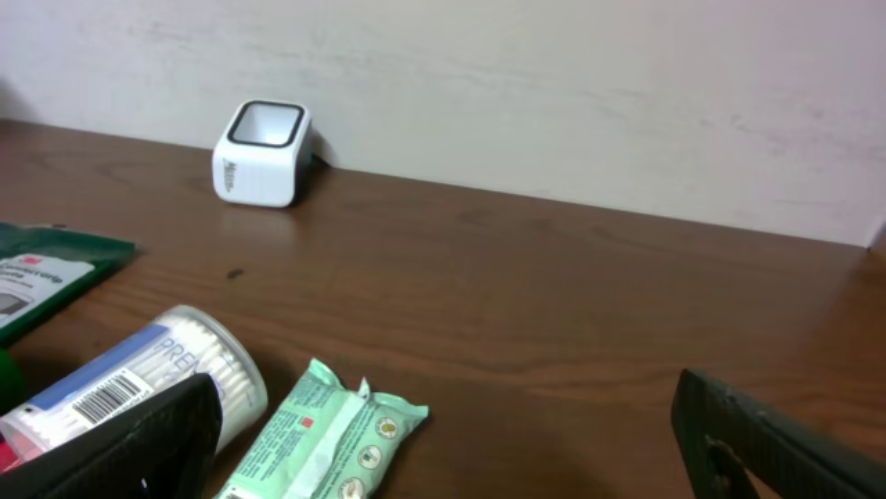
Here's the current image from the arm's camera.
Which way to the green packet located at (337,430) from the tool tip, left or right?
left
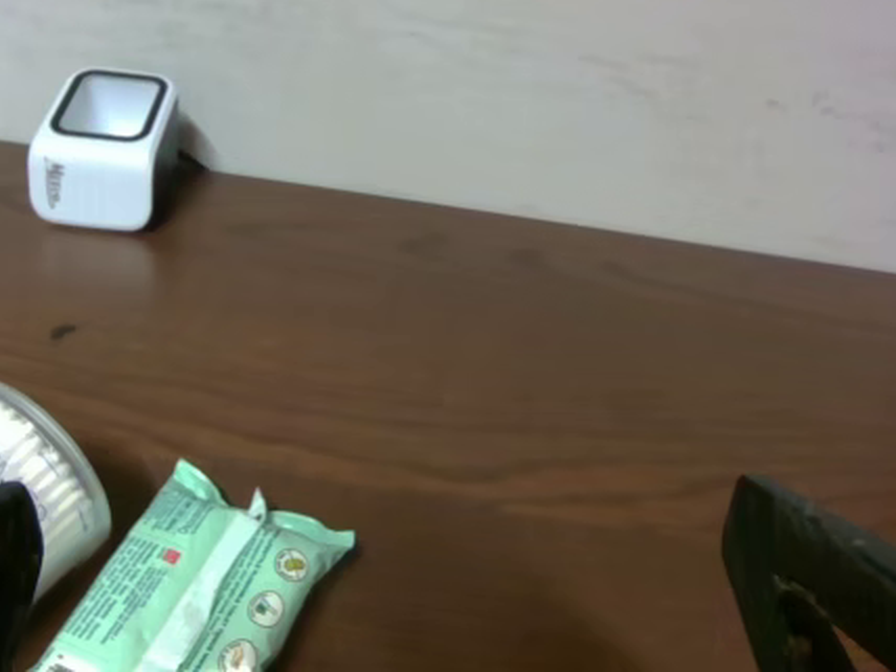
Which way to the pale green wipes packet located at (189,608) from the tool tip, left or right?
left
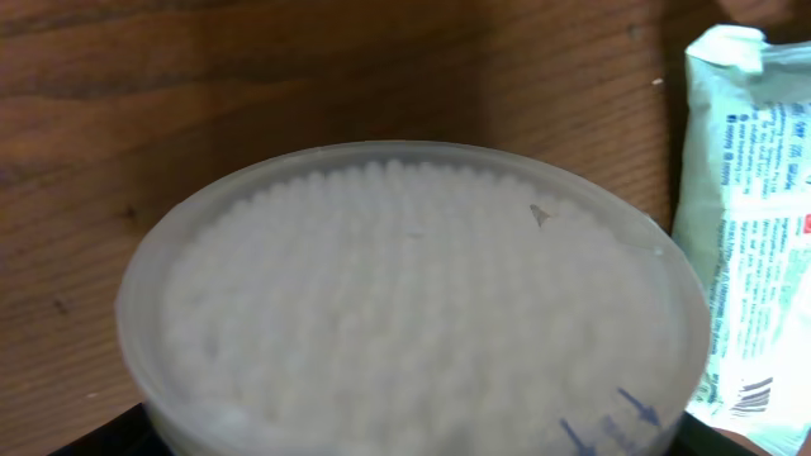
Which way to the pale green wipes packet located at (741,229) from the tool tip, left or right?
right
